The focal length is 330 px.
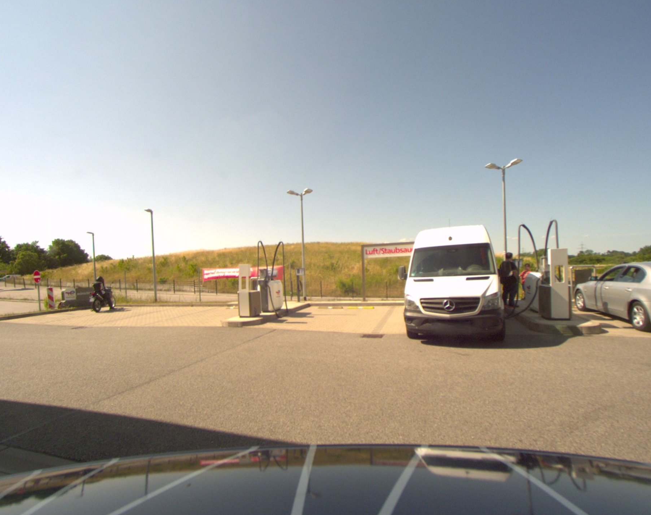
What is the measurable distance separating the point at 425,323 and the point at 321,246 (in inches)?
1999

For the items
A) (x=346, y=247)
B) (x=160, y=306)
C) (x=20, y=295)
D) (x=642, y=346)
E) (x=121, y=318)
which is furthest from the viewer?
(x=346, y=247)

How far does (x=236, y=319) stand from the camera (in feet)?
34.4

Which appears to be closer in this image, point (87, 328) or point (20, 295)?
point (87, 328)

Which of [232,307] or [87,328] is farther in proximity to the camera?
[232,307]

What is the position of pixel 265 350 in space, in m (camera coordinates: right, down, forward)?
(-1.34, 2.05, 7.08)

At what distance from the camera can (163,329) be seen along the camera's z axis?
10149 millimetres

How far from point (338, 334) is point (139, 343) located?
5163 mm

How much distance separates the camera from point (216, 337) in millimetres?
8489

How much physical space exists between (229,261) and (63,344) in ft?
127

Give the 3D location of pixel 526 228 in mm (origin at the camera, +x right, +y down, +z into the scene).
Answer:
(5427, -764, 9242)

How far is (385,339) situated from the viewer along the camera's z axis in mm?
7901

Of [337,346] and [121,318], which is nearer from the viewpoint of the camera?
[337,346]

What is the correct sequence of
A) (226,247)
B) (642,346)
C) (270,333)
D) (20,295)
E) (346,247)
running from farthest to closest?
(226,247), (346,247), (20,295), (270,333), (642,346)

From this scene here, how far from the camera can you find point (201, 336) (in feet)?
28.9

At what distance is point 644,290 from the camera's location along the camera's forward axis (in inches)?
278

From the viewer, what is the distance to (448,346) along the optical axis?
686 centimetres

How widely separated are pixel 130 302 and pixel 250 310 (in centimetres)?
1355

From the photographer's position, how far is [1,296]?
1233 inches

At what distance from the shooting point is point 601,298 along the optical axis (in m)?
8.79

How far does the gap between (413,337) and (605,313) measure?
5.60 metres

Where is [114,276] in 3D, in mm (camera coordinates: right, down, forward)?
(-31478, 2817, 47620)

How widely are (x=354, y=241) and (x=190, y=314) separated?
59391 mm
